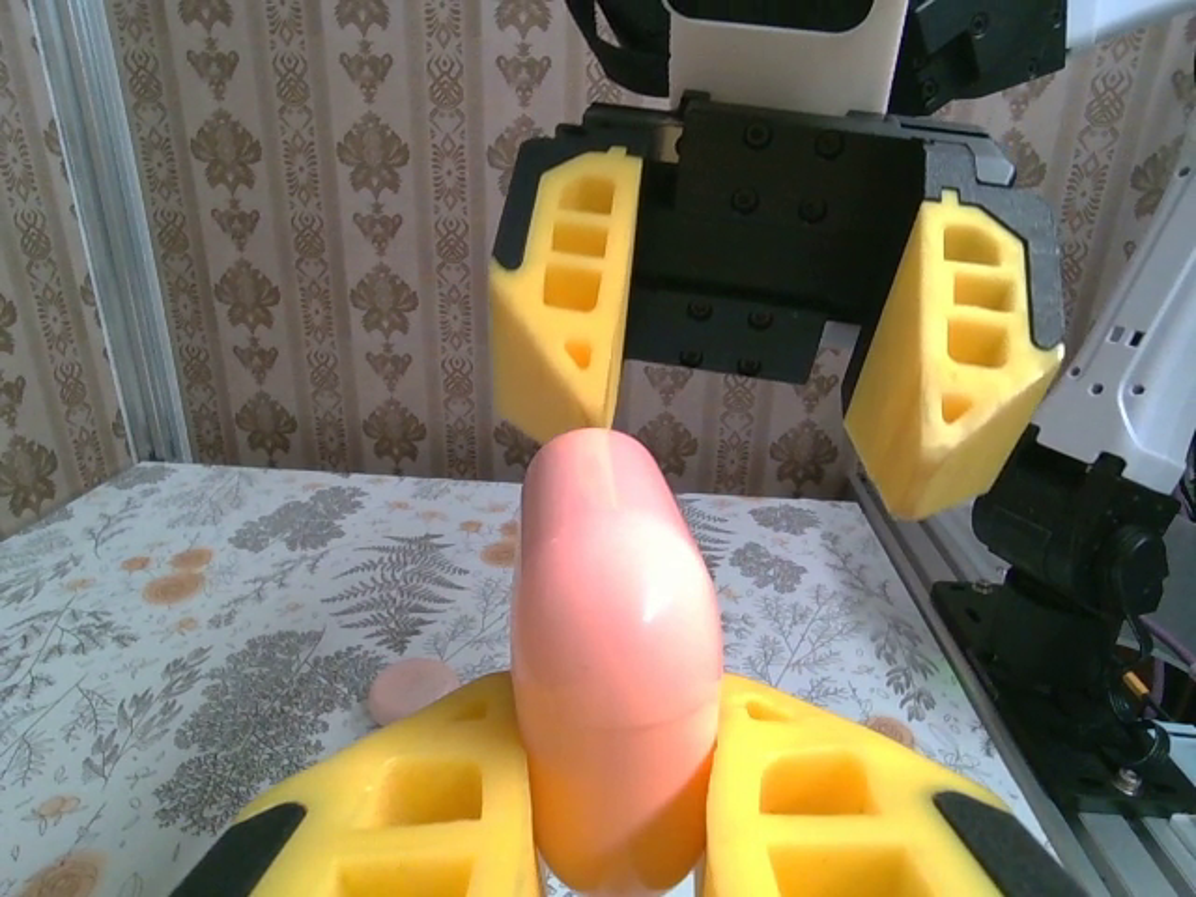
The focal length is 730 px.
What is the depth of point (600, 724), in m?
0.065
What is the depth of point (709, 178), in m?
0.167
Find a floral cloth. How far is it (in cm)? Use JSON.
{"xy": [200, 617], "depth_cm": 48.6}
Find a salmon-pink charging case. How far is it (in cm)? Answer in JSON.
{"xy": [617, 634], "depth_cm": 6.5}
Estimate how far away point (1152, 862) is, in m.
0.334
